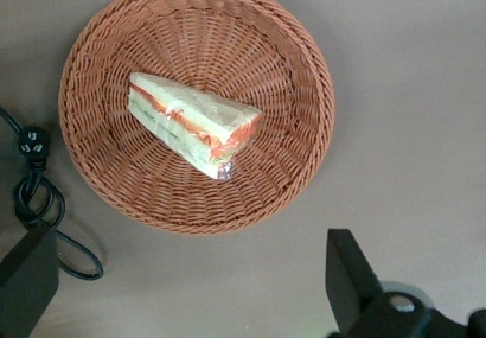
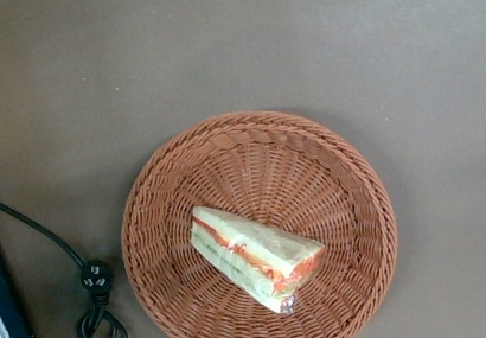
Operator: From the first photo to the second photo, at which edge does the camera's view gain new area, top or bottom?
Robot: Top.
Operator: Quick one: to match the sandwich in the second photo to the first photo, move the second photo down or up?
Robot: Up.
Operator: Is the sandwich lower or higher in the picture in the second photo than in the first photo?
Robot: Lower.
